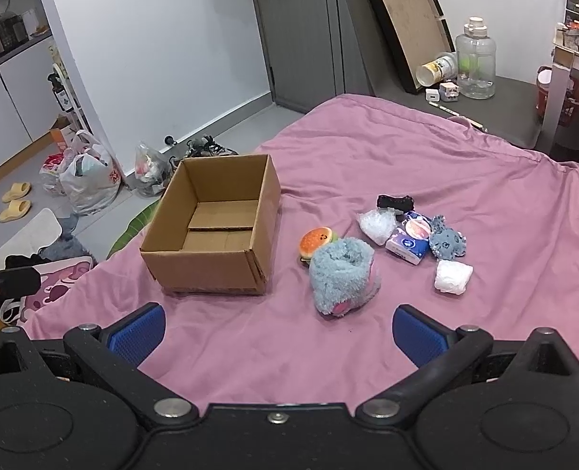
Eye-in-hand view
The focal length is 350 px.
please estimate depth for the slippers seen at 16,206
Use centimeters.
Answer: around 155.2 centimeters
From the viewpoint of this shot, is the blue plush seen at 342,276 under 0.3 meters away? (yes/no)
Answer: no
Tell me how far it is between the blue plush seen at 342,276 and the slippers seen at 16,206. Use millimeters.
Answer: around 1962 millimeters
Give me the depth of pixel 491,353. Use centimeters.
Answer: around 8.0 centimeters
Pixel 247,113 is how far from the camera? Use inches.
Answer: around 72.7 inches
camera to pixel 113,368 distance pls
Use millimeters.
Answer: around 67 millimeters
